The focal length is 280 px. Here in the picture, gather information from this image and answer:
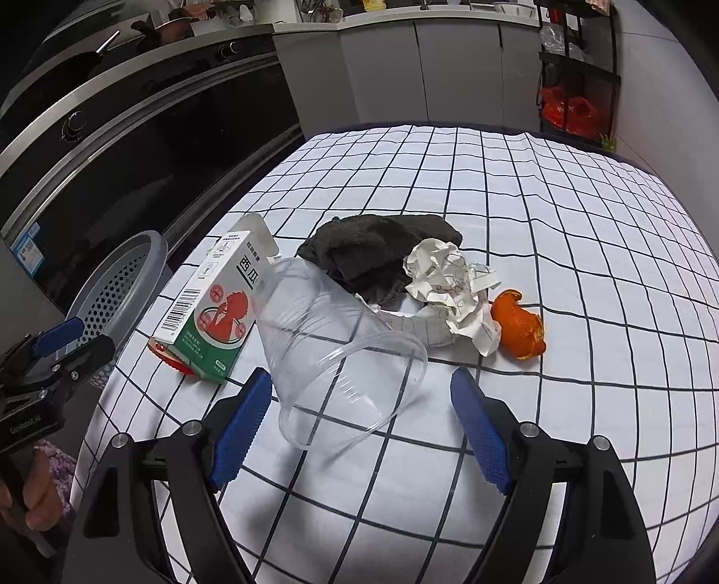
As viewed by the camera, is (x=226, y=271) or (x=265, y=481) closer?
(x=265, y=481)

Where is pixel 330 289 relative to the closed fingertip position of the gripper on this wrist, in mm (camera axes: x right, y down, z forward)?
(-16, -45, 5)

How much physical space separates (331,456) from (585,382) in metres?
0.150

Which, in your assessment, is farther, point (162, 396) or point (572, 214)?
point (572, 214)

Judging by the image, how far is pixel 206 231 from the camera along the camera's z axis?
1.934ft

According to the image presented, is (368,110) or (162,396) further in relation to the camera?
(368,110)

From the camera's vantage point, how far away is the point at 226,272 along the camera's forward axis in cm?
16.5

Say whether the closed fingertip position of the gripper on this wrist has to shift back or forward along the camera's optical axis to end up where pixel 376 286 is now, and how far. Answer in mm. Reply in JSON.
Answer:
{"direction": "forward", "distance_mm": 51}

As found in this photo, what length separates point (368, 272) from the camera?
0.172m

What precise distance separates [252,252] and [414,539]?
20.4 centimetres

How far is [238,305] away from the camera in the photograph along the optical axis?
0.584ft

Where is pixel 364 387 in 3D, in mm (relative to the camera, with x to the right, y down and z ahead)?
(2, 45, 150)

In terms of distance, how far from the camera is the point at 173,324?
5.36 inches

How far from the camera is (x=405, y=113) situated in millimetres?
1071

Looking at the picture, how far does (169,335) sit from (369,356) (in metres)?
0.120

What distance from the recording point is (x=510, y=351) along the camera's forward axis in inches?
5.27

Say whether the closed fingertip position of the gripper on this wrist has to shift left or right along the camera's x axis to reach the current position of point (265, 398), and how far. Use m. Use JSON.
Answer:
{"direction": "left", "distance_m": 0.041}

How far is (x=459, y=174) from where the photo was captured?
10.65 inches

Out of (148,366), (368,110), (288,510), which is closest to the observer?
(288,510)

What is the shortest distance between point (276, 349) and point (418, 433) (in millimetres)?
81

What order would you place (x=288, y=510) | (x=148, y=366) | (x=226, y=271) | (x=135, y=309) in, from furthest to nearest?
(x=135, y=309) → (x=148, y=366) → (x=226, y=271) → (x=288, y=510)

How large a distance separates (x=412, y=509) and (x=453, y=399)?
2.29 inches

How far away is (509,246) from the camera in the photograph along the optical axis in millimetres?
190

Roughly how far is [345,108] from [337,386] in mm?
1308

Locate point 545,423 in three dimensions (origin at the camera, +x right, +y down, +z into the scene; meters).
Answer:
(0.097, 0.061, 0.112)

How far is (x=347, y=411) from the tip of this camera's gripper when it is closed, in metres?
0.026

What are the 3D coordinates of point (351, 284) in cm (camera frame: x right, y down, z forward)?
(-0.6, -1.5, 18.2)
